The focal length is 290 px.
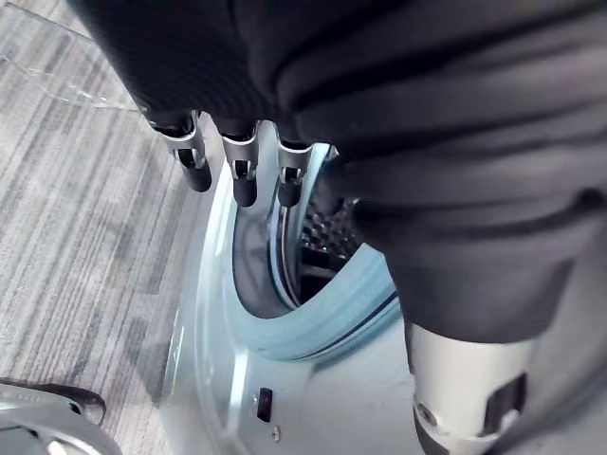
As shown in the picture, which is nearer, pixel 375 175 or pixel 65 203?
pixel 375 175

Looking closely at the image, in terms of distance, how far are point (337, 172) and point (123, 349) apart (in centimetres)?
62.8

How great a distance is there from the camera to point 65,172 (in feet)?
1.858

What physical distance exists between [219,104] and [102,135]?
71.2 centimetres

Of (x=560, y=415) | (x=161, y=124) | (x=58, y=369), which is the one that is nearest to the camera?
(x=560, y=415)

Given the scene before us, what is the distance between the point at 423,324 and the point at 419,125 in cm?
4.2

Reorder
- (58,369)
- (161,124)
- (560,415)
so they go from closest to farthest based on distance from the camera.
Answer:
(560,415) < (161,124) < (58,369)

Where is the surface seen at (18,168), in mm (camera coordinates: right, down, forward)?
(-551, -126, 532)

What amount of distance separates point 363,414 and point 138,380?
22.80 inches

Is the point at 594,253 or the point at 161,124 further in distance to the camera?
the point at 161,124

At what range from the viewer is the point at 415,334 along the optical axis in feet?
0.218

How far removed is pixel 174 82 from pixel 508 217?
7.7cm

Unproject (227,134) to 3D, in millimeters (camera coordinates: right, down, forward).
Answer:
(-42, -51, 144)

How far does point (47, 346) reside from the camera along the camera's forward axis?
0.482 m

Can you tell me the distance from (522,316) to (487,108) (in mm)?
38

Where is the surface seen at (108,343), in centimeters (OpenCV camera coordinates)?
(-37.0, 19.9, 52.1)

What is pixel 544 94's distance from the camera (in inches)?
1.48

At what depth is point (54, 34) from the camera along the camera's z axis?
24.51 inches

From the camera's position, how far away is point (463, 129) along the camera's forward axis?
0.043 metres

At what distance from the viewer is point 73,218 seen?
551 mm

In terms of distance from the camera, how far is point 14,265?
49.1 cm

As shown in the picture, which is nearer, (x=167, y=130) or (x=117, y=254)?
(x=167, y=130)

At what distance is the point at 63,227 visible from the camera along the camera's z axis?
539 millimetres
